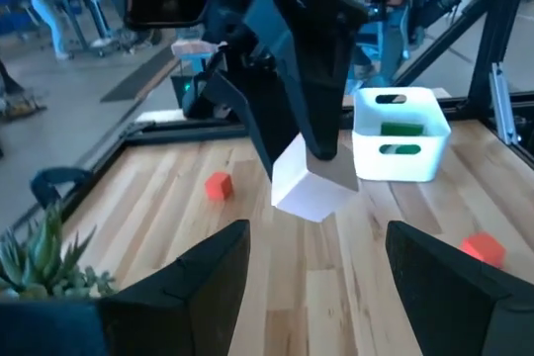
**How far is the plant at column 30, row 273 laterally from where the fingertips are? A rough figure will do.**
left by 25cm

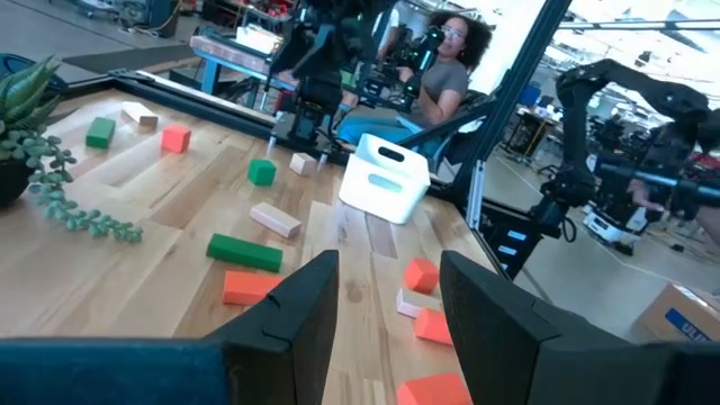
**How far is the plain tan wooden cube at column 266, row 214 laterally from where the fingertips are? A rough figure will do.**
left by 13cm

